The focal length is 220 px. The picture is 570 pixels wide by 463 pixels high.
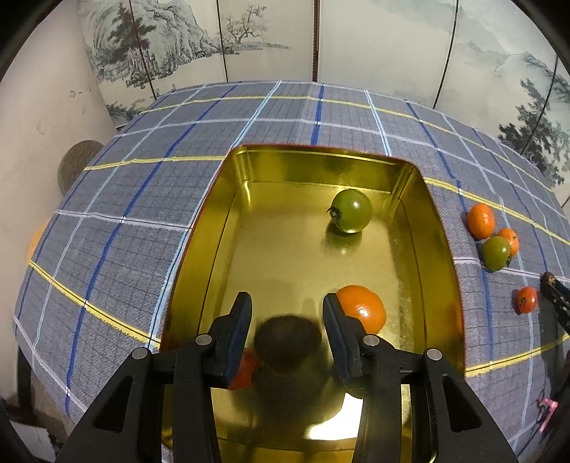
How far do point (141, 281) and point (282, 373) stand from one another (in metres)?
0.145

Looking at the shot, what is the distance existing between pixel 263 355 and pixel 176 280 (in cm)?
7.8

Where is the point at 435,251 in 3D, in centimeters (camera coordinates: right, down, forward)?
(11.5, 0.8, 14.0)

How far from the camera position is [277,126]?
294 mm

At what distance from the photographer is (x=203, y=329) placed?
5.65 inches

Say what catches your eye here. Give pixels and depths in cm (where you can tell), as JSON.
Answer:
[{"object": "dark brown fruit", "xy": [287, 342], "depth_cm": 14.3}, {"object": "red tomato", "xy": [244, 370]}, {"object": "green tomato", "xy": [351, 211], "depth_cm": 16.6}, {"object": "gold tin", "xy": [285, 164], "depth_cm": 19.9}]

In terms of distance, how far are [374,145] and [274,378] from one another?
11.80 inches

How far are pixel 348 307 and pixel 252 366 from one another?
68 mm

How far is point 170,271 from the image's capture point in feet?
0.568

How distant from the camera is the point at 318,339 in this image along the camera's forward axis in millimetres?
143

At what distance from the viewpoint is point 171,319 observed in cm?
10.7

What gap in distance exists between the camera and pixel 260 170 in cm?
20.7

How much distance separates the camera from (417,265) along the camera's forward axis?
0.168 m

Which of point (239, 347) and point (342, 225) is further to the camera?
point (342, 225)

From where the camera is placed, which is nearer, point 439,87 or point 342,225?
point 342,225

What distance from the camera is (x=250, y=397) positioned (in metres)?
0.121

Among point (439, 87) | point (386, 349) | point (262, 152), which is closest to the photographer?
point (386, 349)

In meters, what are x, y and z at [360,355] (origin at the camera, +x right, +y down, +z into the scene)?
(0.027, 0.041, 0.068)
